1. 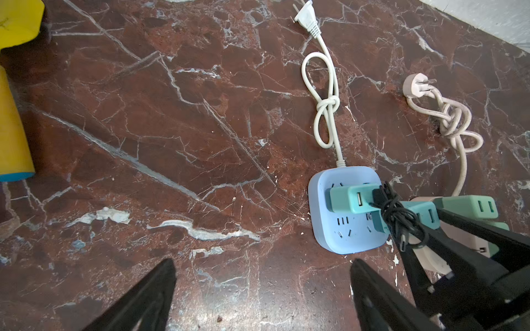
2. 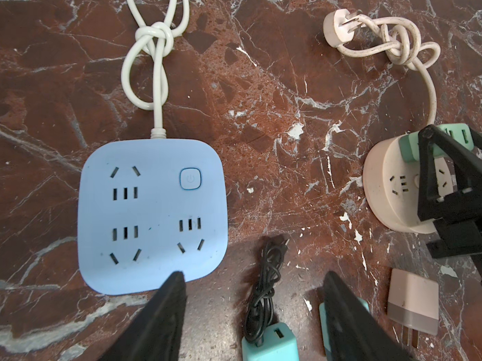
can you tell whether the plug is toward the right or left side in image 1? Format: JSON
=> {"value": "right"}
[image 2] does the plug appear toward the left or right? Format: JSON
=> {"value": "right"}
